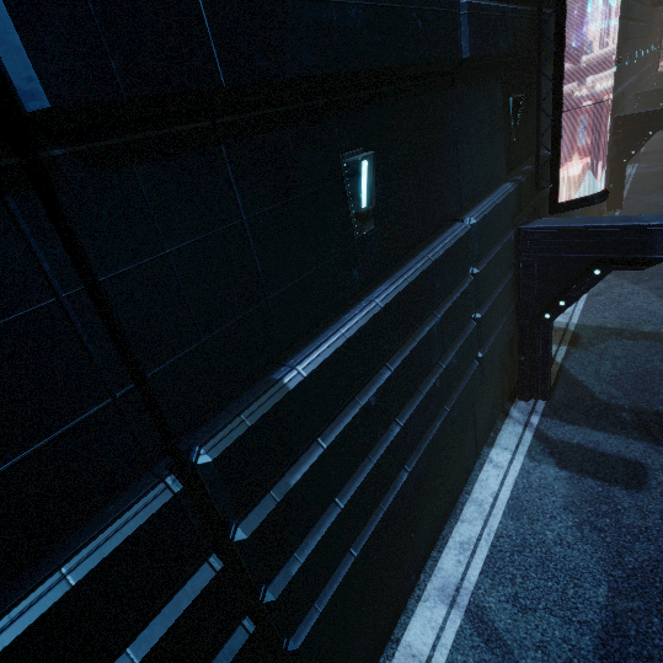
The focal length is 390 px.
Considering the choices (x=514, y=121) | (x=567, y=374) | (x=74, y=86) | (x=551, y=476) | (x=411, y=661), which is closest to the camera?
(x=74, y=86)

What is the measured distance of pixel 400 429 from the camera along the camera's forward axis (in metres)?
5.68

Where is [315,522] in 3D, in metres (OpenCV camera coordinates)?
(-0.20, 2.14, 4.53)

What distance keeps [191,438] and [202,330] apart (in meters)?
0.91

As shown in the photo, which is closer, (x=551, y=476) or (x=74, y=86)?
(x=74, y=86)

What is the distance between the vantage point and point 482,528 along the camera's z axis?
836 centimetres

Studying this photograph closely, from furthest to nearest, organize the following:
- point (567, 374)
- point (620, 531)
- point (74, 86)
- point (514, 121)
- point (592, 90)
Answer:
1. point (592, 90)
2. point (567, 374)
3. point (514, 121)
4. point (620, 531)
5. point (74, 86)

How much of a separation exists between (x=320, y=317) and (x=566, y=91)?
11.4m

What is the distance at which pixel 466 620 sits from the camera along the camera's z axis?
7.03 m

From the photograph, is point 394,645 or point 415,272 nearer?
point 415,272

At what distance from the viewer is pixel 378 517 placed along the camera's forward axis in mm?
5551

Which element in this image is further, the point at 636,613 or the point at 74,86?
the point at 636,613

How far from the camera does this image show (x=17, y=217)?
2.03 m

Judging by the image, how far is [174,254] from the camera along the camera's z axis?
279 cm

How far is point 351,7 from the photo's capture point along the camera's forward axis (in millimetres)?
3596

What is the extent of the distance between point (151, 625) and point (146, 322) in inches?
88.8

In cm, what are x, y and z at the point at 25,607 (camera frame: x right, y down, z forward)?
(-176, 158, 224)

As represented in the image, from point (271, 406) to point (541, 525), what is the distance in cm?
733

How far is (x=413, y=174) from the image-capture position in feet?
17.7

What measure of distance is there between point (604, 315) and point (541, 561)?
9.74 meters

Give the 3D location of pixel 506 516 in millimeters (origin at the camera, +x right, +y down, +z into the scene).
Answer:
(3574, 3790, 8502)

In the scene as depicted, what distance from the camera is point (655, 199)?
75.3 feet

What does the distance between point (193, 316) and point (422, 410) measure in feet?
13.9
